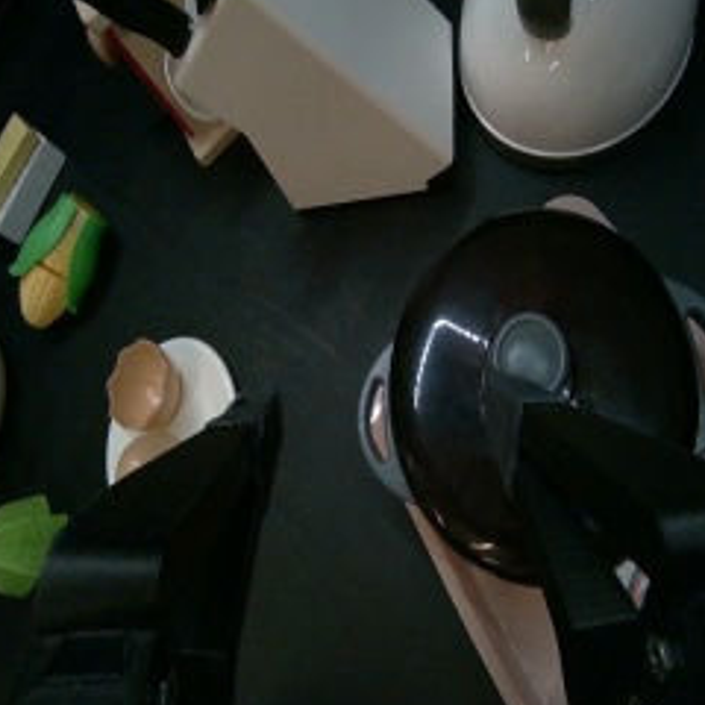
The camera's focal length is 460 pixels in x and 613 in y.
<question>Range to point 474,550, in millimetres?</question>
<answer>approximately 175 mm</answer>
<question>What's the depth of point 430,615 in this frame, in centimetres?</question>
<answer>approximately 22.8 cm</answer>
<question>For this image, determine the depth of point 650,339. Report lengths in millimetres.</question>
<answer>approximately 164 mm</answer>
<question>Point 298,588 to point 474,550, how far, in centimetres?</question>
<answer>approximately 11.7 cm</answer>
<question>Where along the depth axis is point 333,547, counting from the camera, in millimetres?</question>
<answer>approximately 253 mm</answer>
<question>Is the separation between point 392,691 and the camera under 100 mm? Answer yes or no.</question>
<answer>no</answer>
